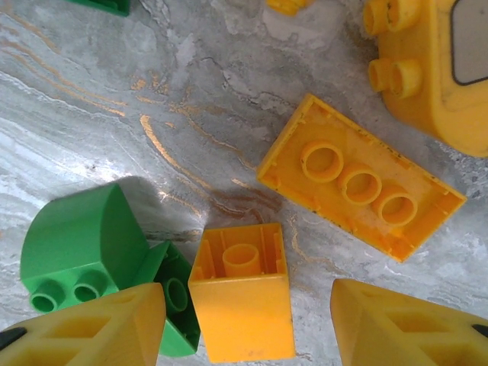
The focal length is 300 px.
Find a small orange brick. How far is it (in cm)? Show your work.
Position in the image: (242, 306)
Endpoints: (191, 298), (289, 290)
Apparent size = √((289 − 191)² + (298 − 290)²) = 98 px
Physical size ≈ 3.2 cm
Depth = focal length × physical size ÷ apparent size = 300 × 3.2 ÷ 98 = 9.8 cm
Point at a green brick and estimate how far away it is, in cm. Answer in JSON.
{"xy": [80, 240], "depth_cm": 9.9}
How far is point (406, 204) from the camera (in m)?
0.10
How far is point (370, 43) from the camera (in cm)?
9.2
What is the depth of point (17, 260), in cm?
13.2
